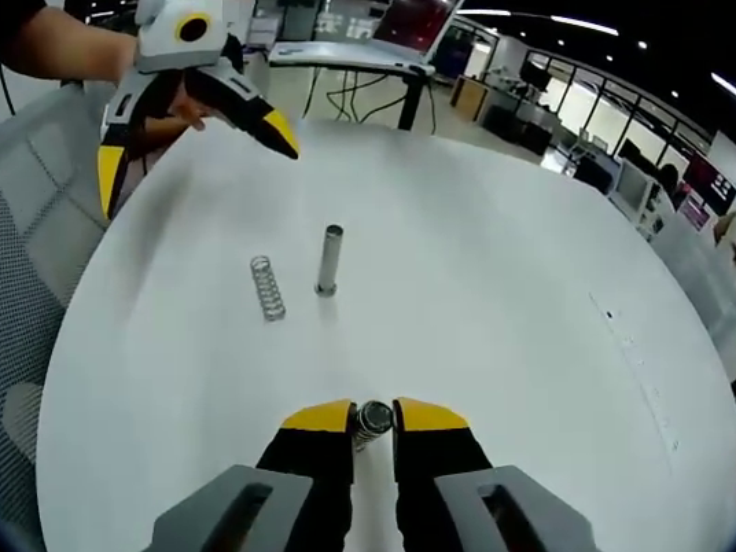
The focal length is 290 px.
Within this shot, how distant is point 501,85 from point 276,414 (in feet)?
18.842

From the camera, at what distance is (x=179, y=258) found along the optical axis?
0.209 meters

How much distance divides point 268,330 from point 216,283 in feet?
0.197

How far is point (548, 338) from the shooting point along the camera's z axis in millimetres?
233

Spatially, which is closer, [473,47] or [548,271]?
[548,271]

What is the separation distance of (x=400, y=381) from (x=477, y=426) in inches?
2.45

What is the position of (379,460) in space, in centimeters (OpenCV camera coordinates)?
(0.7, 10.5, 14.2)

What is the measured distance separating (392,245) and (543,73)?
17.176ft

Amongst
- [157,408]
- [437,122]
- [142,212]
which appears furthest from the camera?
[437,122]

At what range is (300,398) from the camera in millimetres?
159

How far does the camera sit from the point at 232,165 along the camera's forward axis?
1.078ft

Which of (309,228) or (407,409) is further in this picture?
(309,228)

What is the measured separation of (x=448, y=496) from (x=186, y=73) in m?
0.313

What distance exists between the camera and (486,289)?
26.2 centimetres

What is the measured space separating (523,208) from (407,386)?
383 millimetres

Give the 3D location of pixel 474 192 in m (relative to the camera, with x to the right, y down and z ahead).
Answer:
(0.162, -0.126, 0.410)

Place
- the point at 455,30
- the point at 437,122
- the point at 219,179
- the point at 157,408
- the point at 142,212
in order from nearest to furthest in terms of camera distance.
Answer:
the point at 157,408 → the point at 142,212 → the point at 219,179 → the point at 437,122 → the point at 455,30

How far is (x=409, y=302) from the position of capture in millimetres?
230

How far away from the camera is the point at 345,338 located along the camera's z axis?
0.196 meters

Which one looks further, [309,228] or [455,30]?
[455,30]

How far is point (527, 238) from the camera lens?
1.157 ft

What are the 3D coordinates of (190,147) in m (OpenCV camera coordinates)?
(-0.269, -0.194, 0.349)

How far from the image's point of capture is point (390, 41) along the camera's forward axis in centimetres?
46.1
